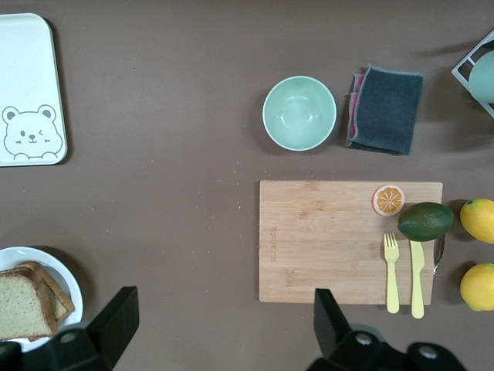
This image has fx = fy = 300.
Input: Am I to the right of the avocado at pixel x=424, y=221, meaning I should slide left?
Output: No.
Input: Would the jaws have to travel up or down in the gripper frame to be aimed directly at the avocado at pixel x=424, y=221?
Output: Down.
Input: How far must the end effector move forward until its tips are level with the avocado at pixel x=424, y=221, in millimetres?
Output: 318 mm.
